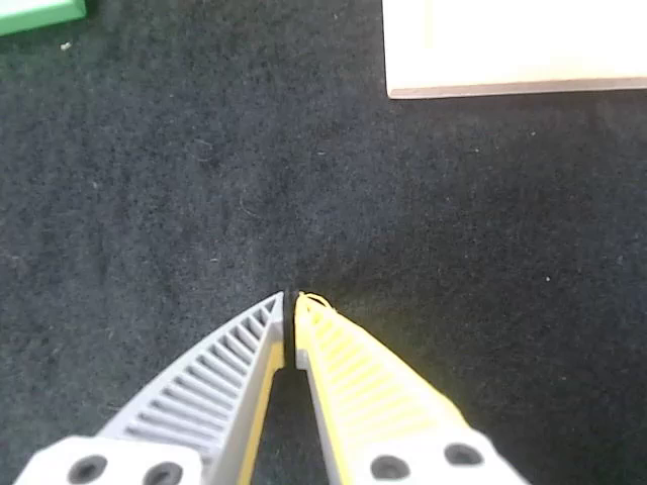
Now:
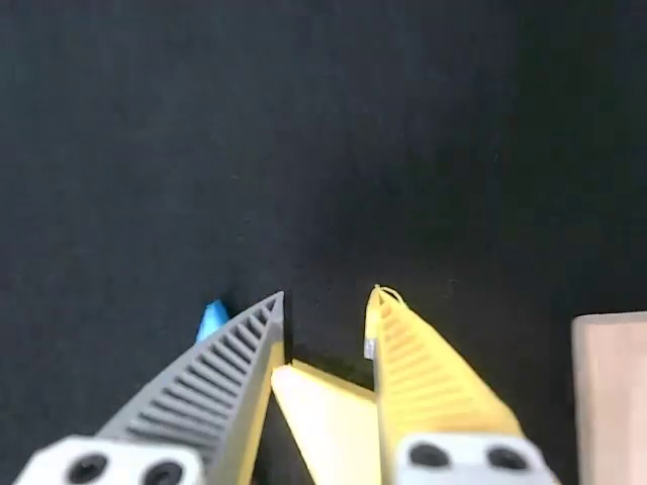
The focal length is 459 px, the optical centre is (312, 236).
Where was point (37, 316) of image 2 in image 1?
out of view
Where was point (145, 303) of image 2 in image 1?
out of view
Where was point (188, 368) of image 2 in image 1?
on the gripper
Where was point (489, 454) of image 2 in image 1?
on the gripper
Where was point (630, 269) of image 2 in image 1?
out of view
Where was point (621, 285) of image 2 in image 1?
out of view
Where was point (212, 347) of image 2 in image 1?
on the gripper
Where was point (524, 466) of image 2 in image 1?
on the gripper
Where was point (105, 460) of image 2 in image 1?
on the gripper
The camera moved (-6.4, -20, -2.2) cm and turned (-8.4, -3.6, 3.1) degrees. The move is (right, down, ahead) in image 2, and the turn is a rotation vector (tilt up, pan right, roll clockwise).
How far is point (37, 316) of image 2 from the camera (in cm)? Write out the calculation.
Match in image 1: out of view, so can't triangulate
Estimated depth ≈ 15.4 cm
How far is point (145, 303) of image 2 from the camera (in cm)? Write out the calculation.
Match in image 1: out of view, so can't triangulate
Estimated depth ≈ 15.0 cm
